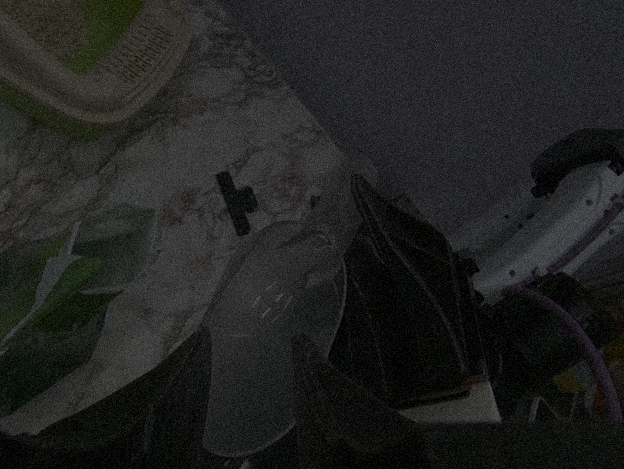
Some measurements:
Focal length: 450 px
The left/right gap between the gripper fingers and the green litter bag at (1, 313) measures 14.3cm to the left.
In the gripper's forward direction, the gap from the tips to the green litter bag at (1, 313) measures 6.6cm.
